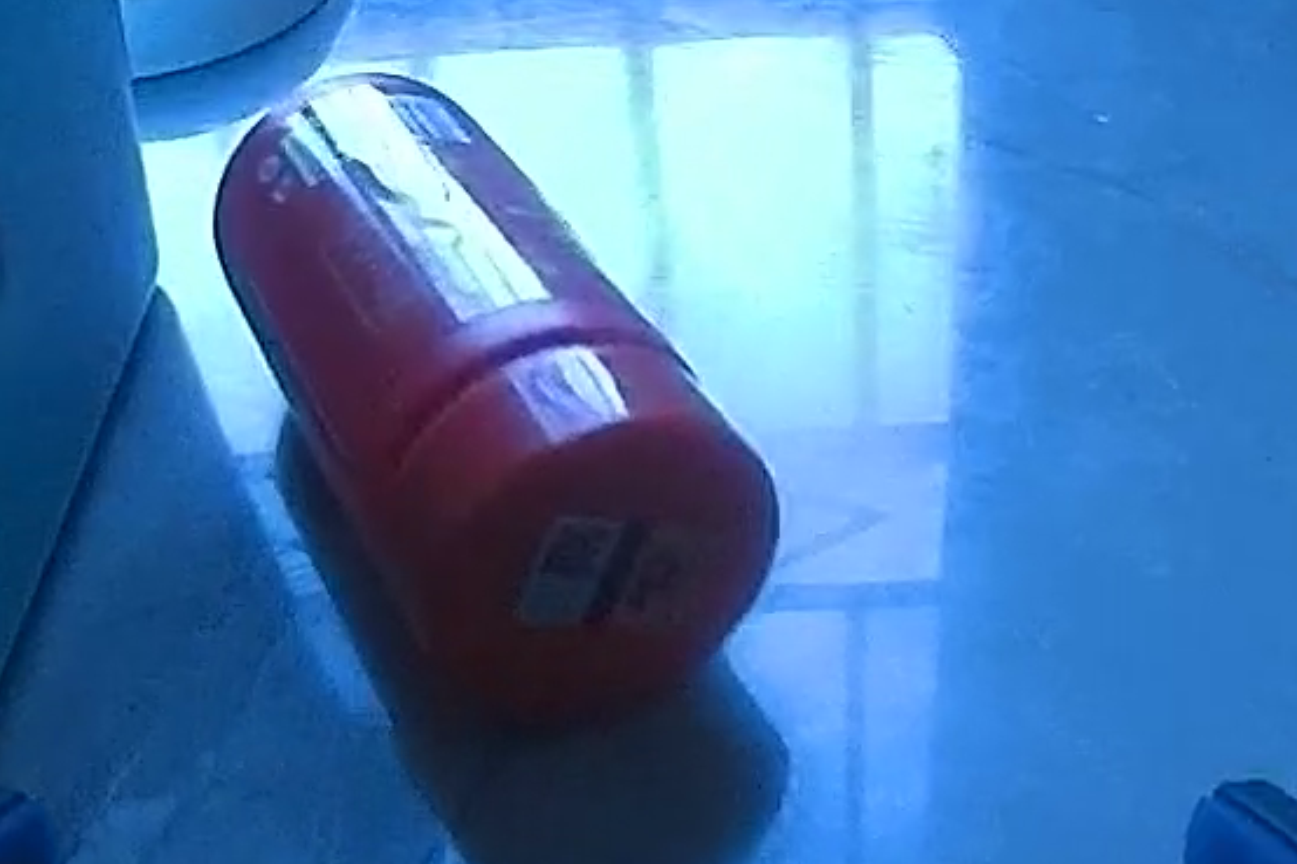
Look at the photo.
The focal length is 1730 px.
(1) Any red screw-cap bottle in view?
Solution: yes
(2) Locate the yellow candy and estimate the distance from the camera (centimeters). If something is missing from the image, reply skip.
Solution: skip
